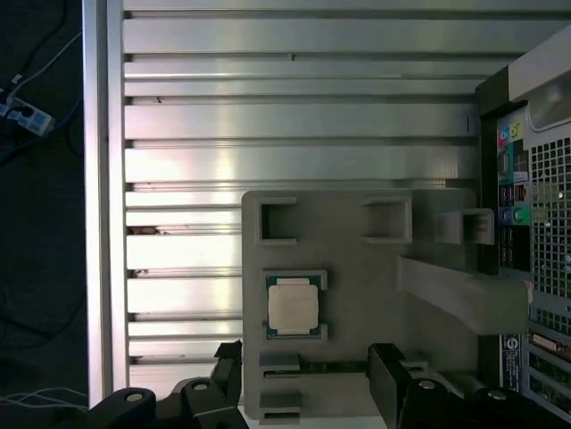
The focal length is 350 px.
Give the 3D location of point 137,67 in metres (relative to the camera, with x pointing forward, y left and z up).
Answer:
(0.322, 0.136, 0.139)

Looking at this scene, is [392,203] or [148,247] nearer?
[392,203]

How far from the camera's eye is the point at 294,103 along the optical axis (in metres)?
0.326

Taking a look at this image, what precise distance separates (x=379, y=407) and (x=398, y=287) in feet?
0.691

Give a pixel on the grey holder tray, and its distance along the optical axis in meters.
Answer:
(357, 269), 0.321 meters

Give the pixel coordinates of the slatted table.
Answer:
(268, 117)

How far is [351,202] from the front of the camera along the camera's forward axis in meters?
0.320

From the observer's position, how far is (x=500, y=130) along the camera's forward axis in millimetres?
307

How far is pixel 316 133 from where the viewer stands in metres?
0.326

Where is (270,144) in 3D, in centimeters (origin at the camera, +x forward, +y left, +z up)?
(32.6, 1.3, 6.9)

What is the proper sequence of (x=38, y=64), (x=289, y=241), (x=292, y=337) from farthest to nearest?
(x=38, y=64) > (x=292, y=337) > (x=289, y=241)

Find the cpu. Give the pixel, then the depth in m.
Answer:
(293,307), 0.304 m

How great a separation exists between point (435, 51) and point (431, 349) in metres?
0.277

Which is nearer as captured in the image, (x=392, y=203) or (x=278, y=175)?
(x=392, y=203)

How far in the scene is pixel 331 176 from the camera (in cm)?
32.7

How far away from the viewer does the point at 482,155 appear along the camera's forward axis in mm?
313

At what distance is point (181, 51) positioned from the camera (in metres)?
0.322

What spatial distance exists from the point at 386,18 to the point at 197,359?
0.363 m

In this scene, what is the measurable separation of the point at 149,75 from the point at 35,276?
1.077 meters

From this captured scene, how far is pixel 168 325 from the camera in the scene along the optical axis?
32.3 centimetres
